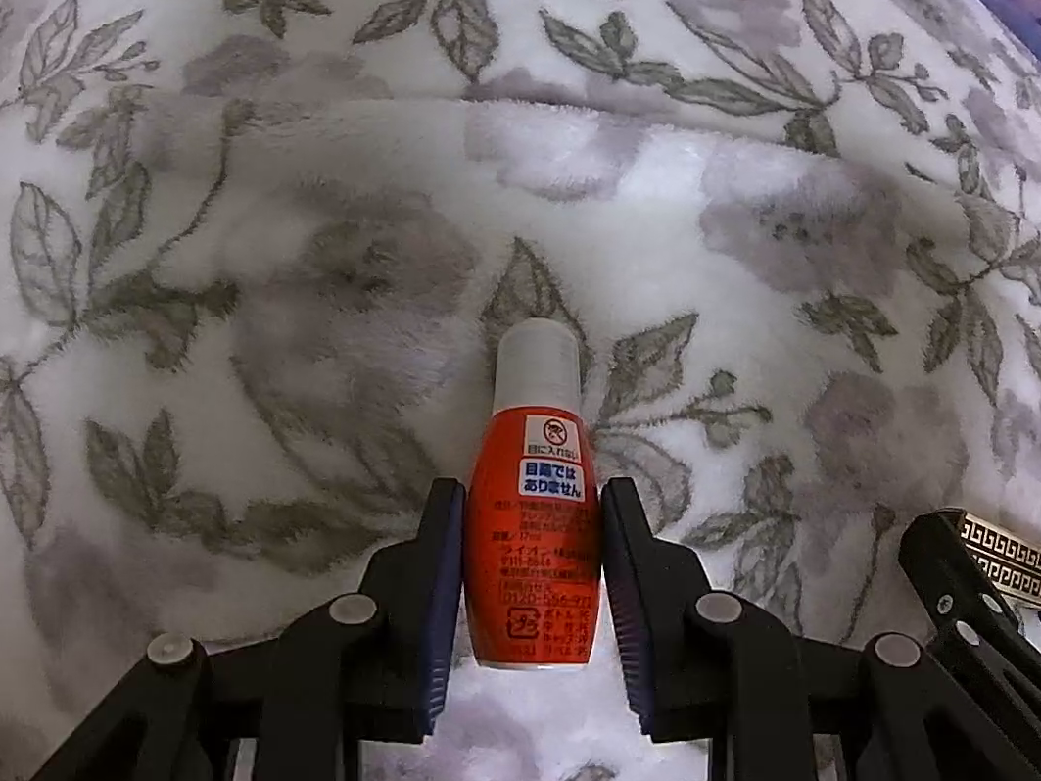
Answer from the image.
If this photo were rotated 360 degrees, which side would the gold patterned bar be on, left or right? Right
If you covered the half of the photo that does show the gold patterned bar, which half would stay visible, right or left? Left
